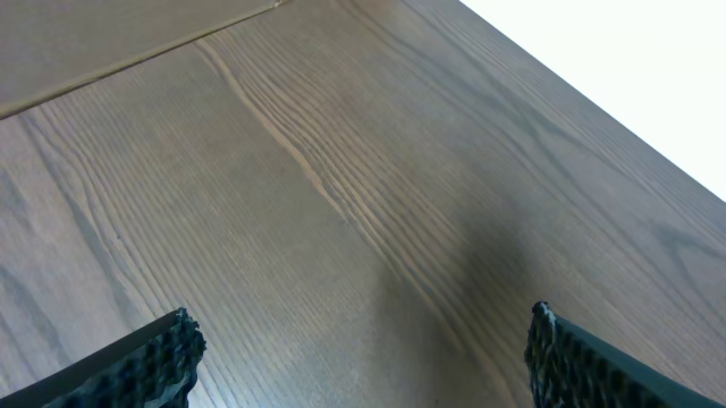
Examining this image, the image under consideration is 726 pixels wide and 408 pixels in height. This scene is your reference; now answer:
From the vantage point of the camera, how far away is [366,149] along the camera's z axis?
0.39 metres

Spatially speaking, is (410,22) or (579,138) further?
(410,22)

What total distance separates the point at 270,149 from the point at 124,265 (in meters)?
0.17

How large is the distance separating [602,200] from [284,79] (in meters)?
0.38

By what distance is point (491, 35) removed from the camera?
50.0 cm

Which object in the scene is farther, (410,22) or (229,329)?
(410,22)

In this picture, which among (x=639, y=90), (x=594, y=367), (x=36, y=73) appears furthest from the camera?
(x=639, y=90)

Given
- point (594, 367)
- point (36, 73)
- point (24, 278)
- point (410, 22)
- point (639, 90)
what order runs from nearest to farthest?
point (594, 367) < point (24, 278) < point (36, 73) < point (639, 90) < point (410, 22)

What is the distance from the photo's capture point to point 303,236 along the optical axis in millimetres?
335

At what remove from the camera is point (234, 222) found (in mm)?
333

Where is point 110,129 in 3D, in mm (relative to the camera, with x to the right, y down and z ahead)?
(-252, -74, 361)

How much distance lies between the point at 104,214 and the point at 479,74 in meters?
0.43

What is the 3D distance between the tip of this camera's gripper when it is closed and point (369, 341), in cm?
22.0

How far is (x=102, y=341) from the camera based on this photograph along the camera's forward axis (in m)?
0.28

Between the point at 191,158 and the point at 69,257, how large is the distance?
130mm

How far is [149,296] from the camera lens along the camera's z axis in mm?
296

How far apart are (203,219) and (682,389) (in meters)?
0.34

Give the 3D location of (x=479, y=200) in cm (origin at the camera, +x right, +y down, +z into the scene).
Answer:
(11.6, -0.5, 37.6)

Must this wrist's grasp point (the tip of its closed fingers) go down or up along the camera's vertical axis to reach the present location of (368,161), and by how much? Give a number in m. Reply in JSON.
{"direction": "up", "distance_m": 0.078}

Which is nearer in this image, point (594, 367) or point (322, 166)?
point (594, 367)

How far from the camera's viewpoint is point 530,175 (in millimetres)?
398

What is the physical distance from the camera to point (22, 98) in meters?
0.37

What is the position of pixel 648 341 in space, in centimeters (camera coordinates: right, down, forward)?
(25.6, 12.4, 32.9)

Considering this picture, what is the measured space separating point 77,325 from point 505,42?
0.56 m

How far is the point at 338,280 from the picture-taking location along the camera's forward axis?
32.0 cm

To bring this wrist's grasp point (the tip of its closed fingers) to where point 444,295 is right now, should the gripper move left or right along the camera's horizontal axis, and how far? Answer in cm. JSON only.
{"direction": "right", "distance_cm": 7.1}

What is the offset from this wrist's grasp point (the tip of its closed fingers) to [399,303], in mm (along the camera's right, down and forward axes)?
(31, 51, 223)
